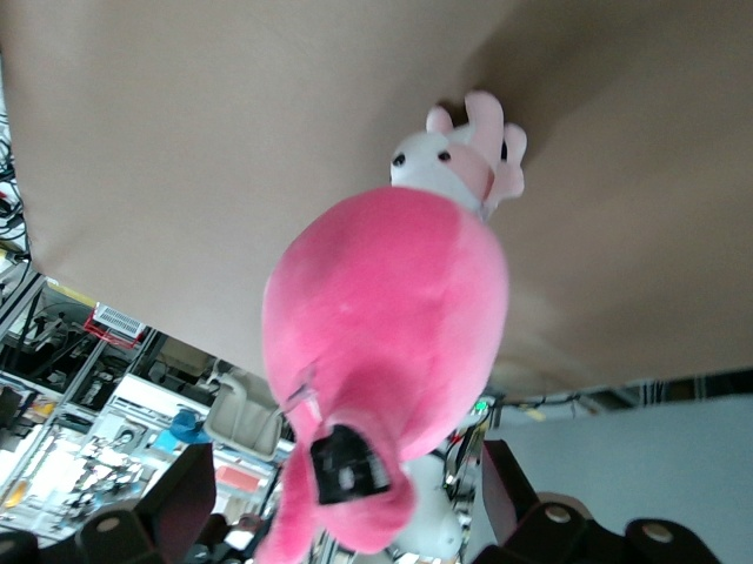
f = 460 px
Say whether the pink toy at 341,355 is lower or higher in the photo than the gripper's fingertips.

higher

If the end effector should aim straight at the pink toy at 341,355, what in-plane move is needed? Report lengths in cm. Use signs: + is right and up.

-1.0, +0.8

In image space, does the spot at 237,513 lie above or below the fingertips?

below

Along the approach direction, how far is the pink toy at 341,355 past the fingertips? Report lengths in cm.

9.7

